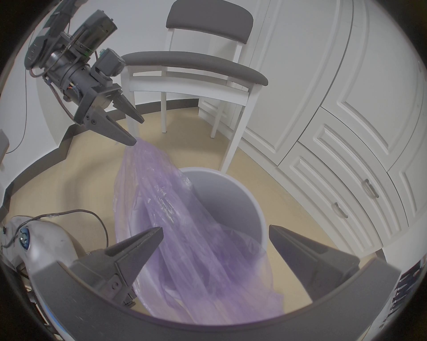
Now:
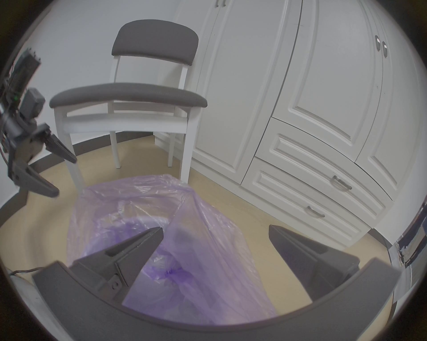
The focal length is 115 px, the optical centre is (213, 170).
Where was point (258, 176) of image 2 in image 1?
[296, 161]
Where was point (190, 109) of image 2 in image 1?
[253, 85]
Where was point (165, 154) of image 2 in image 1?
[208, 126]
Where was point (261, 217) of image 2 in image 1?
[289, 201]
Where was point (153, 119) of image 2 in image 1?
[219, 89]
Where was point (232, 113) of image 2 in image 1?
[283, 96]
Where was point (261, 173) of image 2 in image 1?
[300, 159]
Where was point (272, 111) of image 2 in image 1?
[321, 101]
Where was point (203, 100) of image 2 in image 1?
[265, 78]
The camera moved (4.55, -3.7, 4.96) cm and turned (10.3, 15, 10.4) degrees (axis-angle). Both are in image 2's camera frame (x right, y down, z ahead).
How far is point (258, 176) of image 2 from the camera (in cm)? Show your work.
In image 1: (296, 161)
Lens distortion: too large to triangulate
Estimated depth ≈ 53.0 cm
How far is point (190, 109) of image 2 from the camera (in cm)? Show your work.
In image 1: (253, 85)
Lens distortion: too large to triangulate
Estimated depth ≈ 23.9 cm
